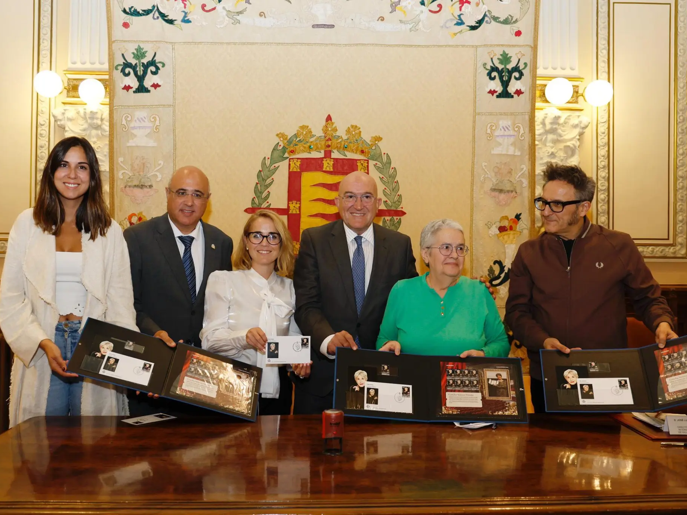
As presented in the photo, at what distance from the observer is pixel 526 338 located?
3004mm

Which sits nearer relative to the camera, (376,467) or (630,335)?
(376,467)

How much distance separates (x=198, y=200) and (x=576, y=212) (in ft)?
6.59

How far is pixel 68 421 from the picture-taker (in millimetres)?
2604

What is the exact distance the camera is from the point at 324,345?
118 inches

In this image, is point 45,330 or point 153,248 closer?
point 45,330

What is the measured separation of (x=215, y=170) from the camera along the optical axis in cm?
492

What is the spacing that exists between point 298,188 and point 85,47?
7.20ft

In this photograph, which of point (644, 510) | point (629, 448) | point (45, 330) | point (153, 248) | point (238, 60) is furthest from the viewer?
point (238, 60)

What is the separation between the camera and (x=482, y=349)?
9.46 feet

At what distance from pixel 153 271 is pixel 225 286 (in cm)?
48

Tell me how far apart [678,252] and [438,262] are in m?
3.56

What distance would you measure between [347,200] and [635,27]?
3.69 m

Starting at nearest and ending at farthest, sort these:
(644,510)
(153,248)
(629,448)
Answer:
(644,510), (629,448), (153,248)

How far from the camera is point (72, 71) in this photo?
5.25 metres

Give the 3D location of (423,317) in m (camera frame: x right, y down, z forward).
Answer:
(0.37, 0.28, 2.87)

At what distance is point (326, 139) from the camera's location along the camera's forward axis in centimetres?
495

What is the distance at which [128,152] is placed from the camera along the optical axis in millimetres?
4852

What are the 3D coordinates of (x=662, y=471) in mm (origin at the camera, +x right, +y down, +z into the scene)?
(1049, 703, 2019)

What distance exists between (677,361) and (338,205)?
1.84 m

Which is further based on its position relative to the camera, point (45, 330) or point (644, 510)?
point (45, 330)

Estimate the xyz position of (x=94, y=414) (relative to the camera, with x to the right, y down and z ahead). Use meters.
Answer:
(-1.16, 0.73, 2.92)

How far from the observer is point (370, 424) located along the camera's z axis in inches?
99.8
